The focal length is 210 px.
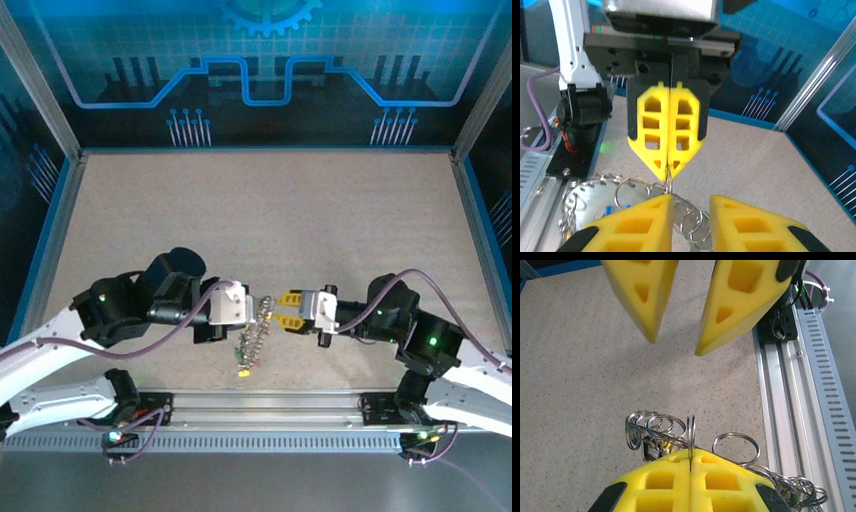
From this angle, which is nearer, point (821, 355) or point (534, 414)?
point (821, 355)

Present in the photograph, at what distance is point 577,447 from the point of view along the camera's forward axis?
391 mm

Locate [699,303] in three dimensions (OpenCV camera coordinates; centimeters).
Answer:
(2.6, -19.1, 47.2)

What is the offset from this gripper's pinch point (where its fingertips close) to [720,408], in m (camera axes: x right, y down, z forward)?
(0.056, 0.006, 0.268)

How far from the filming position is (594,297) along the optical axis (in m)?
0.566

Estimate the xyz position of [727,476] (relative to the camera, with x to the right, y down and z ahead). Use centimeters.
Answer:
(1.3, 3.1, 7.0)

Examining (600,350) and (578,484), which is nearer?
(578,484)

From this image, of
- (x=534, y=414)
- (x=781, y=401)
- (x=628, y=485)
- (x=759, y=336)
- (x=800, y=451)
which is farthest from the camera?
(x=534, y=414)

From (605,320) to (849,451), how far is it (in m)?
0.561

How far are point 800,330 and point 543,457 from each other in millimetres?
558

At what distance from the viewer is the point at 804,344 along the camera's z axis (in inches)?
14.73

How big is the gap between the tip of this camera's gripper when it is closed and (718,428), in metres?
0.262

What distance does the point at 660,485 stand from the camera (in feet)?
0.235

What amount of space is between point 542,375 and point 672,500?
21.93 inches

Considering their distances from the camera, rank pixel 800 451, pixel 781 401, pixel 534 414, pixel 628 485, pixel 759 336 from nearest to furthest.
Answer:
pixel 628 485 < pixel 800 451 < pixel 781 401 < pixel 759 336 < pixel 534 414

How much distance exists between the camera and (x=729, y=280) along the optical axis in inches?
2.91

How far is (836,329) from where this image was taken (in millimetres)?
374

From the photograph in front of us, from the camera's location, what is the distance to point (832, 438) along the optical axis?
30.4 cm

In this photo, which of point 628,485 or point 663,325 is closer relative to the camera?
point 628,485

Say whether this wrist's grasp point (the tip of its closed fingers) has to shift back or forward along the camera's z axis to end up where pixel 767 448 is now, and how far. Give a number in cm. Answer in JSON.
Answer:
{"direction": "forward", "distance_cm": 22.5}

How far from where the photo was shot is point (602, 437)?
0.388 m

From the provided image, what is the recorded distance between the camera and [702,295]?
0.479m

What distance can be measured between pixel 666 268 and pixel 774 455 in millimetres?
314

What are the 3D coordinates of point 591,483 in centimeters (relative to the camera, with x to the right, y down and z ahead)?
(-17.1, 17.2, 35.7)

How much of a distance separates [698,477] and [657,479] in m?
0.015

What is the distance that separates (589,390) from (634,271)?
423 millimetres

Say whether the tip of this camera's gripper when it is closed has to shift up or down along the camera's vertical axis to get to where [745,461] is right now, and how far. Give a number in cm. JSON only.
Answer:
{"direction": "down", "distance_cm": 8.5}
